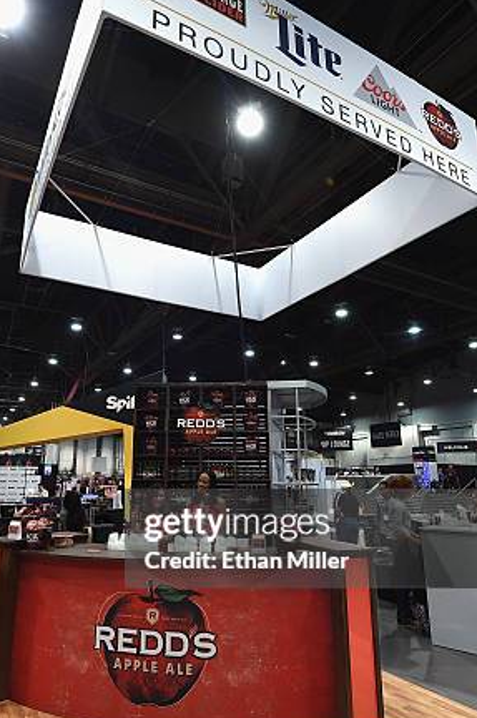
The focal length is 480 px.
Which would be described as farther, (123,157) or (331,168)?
(123,157)

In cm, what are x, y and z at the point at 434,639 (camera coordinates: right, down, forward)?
(180, 259, 456)

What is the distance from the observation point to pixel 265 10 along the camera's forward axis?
2067 mm

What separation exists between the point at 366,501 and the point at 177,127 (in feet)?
24.7

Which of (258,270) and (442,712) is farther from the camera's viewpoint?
(258,270)

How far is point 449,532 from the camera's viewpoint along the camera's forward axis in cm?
482

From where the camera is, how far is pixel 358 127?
2214 millimetres

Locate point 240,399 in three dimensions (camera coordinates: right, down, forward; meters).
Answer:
(0.01, 0.42, 4.90)

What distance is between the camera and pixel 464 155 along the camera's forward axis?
2.75m

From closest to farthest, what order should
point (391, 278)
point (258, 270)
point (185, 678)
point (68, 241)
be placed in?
point (185, 678) < point (68, 241) < point (258, 270) < point (391, 278)

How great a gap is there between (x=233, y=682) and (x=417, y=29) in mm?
4568

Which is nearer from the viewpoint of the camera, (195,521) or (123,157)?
(195,521)

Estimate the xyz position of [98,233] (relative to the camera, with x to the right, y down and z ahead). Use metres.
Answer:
(-1.16, -1.03, 3.94)

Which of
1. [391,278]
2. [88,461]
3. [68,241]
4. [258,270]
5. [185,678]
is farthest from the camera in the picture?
[88,461]

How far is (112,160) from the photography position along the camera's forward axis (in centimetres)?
492

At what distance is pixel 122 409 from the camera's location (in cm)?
493

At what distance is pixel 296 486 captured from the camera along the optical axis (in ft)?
14.8

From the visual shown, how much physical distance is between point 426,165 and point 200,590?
259 cm

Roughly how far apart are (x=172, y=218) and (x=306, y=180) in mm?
1651

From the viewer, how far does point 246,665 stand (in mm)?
2726

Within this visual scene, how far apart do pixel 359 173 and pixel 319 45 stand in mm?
2808

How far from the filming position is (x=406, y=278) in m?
8.35

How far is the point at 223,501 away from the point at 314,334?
962cm
